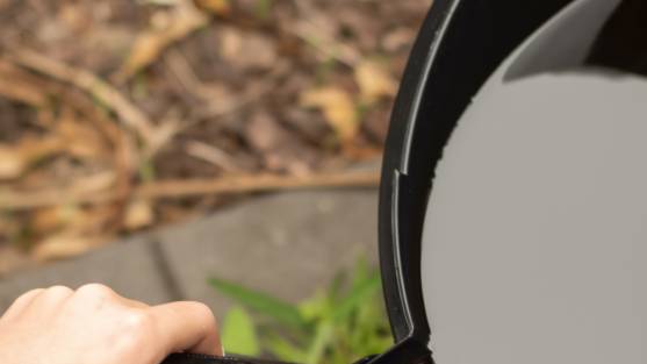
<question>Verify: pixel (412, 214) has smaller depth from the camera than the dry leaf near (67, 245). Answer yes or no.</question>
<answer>Yes.</answer>
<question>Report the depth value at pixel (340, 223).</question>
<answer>1.32 meters.</answer>
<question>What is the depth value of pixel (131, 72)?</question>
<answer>1.45 meters.</answer>
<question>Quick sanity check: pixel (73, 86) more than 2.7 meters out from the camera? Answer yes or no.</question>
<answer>No.</answer>
